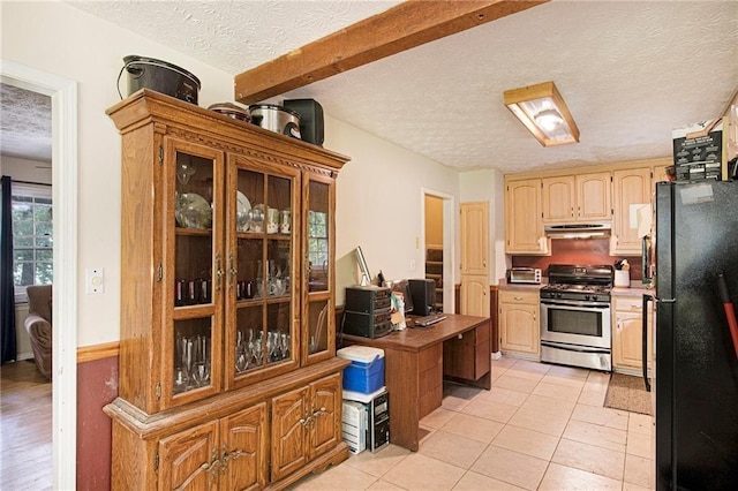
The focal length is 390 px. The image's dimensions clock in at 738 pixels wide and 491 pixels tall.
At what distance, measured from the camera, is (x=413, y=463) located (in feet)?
8.56

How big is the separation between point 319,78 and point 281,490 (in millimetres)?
2333

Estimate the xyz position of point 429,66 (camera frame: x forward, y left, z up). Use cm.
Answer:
(231, -36, 106)

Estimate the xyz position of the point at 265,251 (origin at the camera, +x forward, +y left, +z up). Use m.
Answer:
(2.31, 0.61, -0.04)

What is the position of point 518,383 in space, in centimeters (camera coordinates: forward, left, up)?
(420, -161, -148)

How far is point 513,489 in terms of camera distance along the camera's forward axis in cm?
234

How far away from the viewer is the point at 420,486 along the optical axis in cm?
235

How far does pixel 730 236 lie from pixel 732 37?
1031mm

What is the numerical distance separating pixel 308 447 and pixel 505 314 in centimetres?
356

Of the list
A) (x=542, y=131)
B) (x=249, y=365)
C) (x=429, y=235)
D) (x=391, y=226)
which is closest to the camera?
(x=249, y=365)

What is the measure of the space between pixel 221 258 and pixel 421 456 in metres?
1.92

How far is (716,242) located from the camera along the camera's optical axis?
182 centimetres

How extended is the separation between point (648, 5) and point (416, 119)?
171 cm

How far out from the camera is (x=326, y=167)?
2668 mm

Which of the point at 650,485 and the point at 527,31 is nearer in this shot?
the point at 527,31

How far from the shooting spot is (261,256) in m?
2.29

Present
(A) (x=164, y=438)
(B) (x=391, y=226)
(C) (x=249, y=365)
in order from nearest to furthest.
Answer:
(A) (x=164, y=438), (C) (x=249, y=365), (B) (x=391, y=226)

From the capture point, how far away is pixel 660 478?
1.90 metres

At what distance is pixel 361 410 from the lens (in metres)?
2.73

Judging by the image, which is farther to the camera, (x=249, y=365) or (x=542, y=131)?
(x=542, y=131)

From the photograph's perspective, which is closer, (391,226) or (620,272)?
(391,226)

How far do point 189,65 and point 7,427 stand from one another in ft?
10.7

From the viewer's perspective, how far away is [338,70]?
2.05m
